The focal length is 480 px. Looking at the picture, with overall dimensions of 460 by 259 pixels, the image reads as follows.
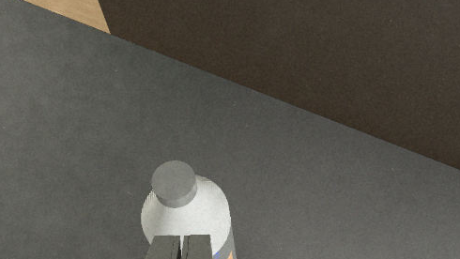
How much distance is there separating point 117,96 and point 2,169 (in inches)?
6.36

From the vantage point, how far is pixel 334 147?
1.774 feet

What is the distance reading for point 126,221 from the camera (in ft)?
1.656

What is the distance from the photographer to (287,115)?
1.868 feet

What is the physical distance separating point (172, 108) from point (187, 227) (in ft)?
0.882

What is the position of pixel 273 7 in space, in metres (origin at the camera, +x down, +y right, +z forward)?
(-0.223, 0.080, 0.888)

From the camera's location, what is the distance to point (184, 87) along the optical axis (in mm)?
603

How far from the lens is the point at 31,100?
606 mm

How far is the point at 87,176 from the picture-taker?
0.539 meters

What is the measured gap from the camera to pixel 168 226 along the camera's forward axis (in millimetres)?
338

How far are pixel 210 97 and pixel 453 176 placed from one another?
285mm

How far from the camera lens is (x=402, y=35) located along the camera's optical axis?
0.792m

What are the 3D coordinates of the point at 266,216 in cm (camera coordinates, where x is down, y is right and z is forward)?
(9.1, 3.8, 50.0)

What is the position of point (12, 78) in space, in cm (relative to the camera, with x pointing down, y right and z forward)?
(-6.9, -29.2, 62.9)

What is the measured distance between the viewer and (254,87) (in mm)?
1116
